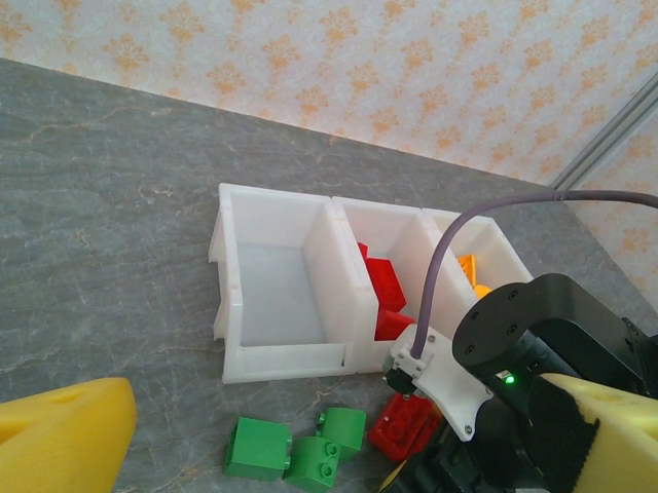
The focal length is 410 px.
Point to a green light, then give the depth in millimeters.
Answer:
(508, 379), 198 millimeters

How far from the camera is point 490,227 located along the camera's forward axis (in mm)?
528

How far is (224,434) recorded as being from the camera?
31.7cm

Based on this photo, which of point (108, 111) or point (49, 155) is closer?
point (49, 155)

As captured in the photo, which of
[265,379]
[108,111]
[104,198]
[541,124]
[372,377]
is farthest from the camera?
[541,124]

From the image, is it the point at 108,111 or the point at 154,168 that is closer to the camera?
the point at 154,168

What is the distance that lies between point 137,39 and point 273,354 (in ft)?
1.64

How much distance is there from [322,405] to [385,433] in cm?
5.9

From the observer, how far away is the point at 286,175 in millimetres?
576

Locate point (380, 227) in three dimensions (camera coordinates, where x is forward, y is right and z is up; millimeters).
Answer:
(485, 68, 24)

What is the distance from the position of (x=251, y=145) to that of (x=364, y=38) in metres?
0.24

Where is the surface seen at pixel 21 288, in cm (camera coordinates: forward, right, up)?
(33.5, -25.4, -3.4)

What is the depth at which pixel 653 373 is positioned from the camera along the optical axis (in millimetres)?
193

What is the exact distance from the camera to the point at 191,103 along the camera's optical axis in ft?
2.02

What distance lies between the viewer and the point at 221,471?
29.8cm

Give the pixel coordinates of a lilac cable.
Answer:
[434,265]

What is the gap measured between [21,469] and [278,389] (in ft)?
1.01

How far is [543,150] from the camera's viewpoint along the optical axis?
33.93 inches

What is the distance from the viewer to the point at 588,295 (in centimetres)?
20.2
